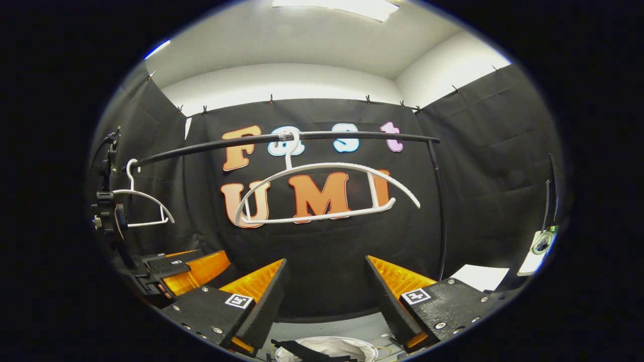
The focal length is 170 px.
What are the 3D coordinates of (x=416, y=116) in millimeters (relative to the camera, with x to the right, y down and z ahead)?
(1127, -923, 1530)

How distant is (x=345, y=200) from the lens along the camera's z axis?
1058 millimetres

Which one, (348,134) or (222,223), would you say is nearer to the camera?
(348,134)

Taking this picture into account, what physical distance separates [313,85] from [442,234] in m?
2.404

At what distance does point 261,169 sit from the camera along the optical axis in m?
0.998

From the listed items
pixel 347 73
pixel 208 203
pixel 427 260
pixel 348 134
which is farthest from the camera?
pixel 347 73

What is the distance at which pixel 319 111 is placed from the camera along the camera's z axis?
1.193 m

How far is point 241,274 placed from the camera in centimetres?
83.9

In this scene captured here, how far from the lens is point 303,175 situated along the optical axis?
3.362 feet

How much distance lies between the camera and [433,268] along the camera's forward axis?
3.737 ft

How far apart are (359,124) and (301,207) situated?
886mm

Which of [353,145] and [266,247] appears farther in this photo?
[353,145]

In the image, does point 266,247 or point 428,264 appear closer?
point 266,247

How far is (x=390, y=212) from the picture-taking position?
1101mm

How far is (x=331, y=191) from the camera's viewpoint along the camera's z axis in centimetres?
105.0

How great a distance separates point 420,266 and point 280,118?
1.884 meters

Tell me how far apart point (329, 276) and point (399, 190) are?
0.885m

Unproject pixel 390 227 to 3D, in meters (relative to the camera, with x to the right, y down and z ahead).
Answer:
(0.503, 0.355, 1.080)

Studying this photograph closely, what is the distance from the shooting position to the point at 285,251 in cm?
91.8

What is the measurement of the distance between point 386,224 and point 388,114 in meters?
1.168

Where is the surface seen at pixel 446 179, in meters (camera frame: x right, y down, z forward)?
(1.183, -0.060, 1.216)

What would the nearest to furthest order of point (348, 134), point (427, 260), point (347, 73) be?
point (348, 134) → point (427, 260) → point (347, 73)

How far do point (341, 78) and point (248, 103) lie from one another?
5.777 ft
